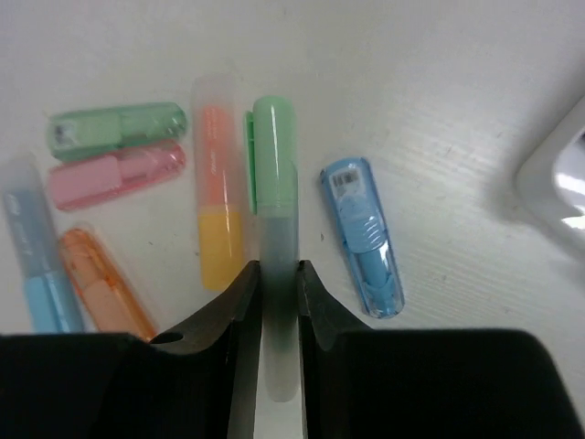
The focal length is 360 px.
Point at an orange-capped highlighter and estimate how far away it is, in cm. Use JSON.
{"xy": [108, 299], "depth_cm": 20.3}
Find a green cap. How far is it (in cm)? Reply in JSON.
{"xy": [271, 123], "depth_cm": 13.2}
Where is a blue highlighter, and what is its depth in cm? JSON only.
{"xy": [348, 183], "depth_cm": 18.2}
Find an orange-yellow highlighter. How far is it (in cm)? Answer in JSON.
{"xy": [214, 121], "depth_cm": 19.6}
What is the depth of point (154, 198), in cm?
21.1
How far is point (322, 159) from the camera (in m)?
0.197
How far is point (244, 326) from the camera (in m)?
0.086
